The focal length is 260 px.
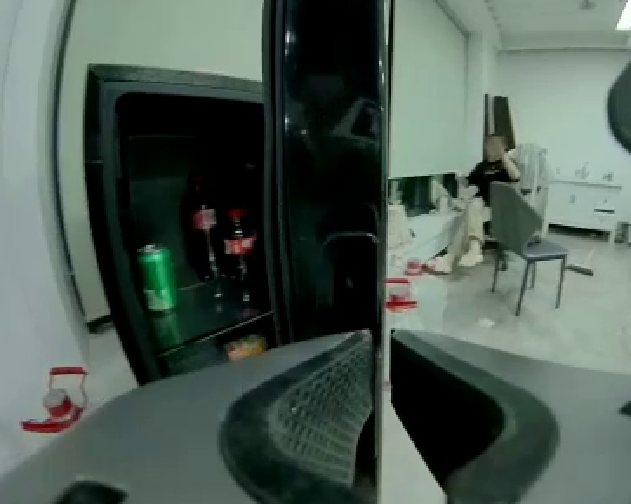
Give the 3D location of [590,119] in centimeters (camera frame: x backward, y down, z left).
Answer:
(-209.0, -176.4, -380.4)

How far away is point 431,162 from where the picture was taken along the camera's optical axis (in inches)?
91.12

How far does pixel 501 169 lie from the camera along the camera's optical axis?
6.348 feet

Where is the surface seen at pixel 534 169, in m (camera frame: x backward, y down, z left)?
(-1.857, -0.736, -2.070)

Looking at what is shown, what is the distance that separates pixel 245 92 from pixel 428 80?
2368 mm

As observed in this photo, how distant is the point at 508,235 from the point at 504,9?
3.198 m

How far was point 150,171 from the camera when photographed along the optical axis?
1.838 feet

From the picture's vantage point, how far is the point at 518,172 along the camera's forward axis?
6.082 feet

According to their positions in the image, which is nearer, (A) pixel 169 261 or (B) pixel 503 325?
(A) pixel 169 261

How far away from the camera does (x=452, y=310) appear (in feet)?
5.331

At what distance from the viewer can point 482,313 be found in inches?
60.67

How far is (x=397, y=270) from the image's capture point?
1.112m

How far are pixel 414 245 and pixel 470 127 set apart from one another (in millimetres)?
2202

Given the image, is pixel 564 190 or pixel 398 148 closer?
pixel 398 148

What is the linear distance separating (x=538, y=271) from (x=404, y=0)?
8.927 ft

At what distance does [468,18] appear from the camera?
1.938 meters

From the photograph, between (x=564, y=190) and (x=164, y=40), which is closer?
(x=164, y=40)
